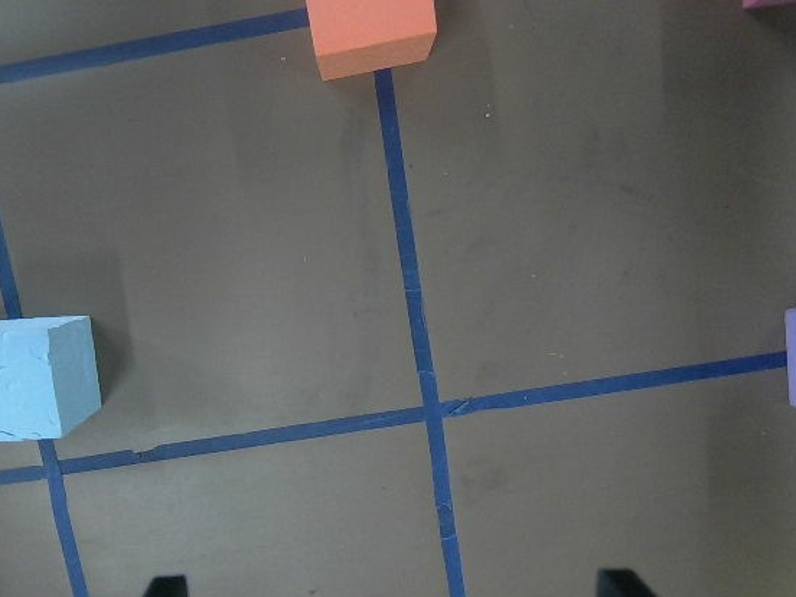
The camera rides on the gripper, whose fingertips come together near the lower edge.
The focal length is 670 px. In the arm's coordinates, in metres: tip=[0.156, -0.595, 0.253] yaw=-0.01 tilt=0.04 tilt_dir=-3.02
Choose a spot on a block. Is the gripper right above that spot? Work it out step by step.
Block: pixel (20, 375)
Going straight down, the gripper lands at: (375, 392)
Gap right in the image: about -0.188 m
Gap up in the image: about 0.022 m
Image right, in the arm's axes = (cos(yaw), sin(yaw)) = (cos(-0.01), sin(-0.01)) = (1.000, -0.010)
Image up, in the arm's axes = (-sin(yaw), cos(yaw)) = (0.010, 1.000)
Move = gap right * image right + gap up * image up = -0.188 * (1.000, -0.010) + 0.022 * (0.010, 1.000) = (-0.188, 0.024) m
New position = tip + move = (0.156, -0.595) + (-0.188, 0.024) = (-0.032, -0.571) m
Length of the move = sqrt((-0.188)^2 + 0.024^2) = 0.190 m
Lined up (within 0.02 m)? 0.190 >= 0.02, so no
